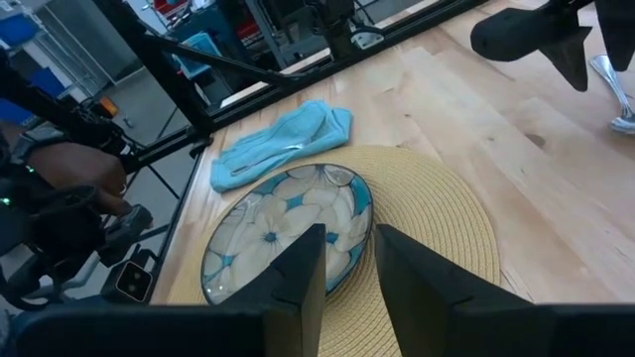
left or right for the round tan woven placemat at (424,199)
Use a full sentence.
Relative to the end effector, the round tan woven placemat at (424,199) falls on the right.
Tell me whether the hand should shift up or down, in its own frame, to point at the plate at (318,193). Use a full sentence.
In the end effector's frame, pointing straight at the plate at (318,193) requires the gripper to move down.
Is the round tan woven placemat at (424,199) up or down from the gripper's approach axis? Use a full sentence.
In the end effector's frame, the vertical direction toward the round tan woven placemat at (424,199) is down.
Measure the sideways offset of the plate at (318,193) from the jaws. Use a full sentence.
Measured sideways from the fingers, the position of the plate at (318,193) is 1.2cm to the left.
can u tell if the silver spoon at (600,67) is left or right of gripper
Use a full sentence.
Relative to the gripper, the silver spoon at (600,67) is on the right.
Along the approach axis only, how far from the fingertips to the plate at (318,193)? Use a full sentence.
Ignoring sideways offset, the plate at (318,193) is ahead of the fingertips along the approach axis by 28.1cm.
